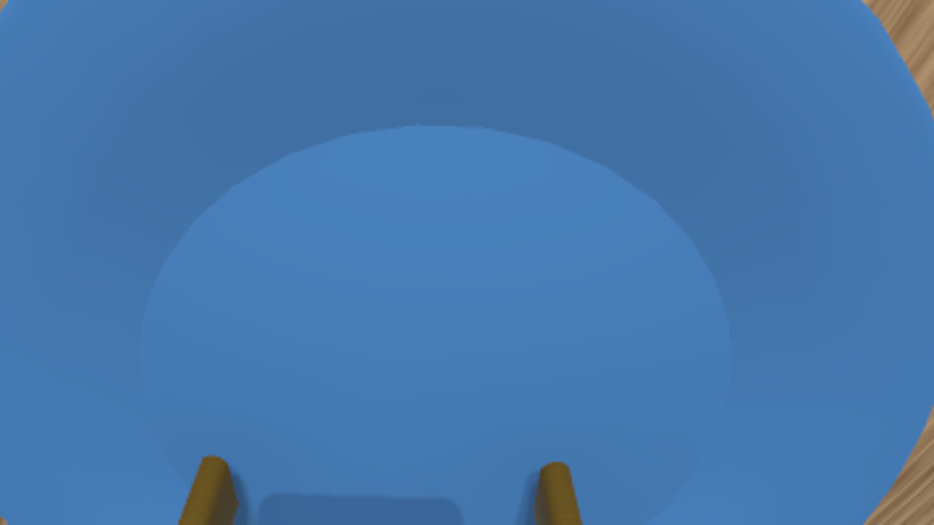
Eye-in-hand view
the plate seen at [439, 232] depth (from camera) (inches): 5
